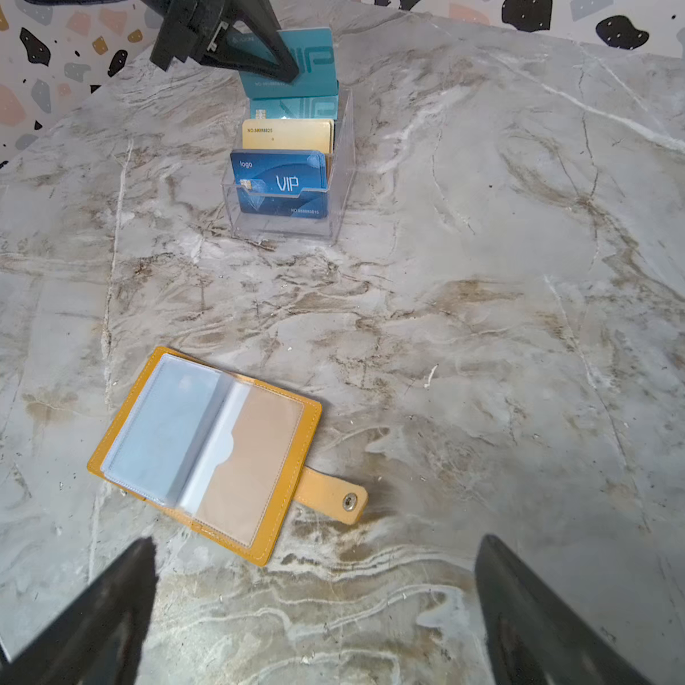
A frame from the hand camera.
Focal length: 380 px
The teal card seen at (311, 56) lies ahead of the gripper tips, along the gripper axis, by 0.320 m.
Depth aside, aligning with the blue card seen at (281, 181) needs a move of 0.027 m left and 0.050 m up.
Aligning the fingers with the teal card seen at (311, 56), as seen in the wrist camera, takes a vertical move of 0.139 m up.
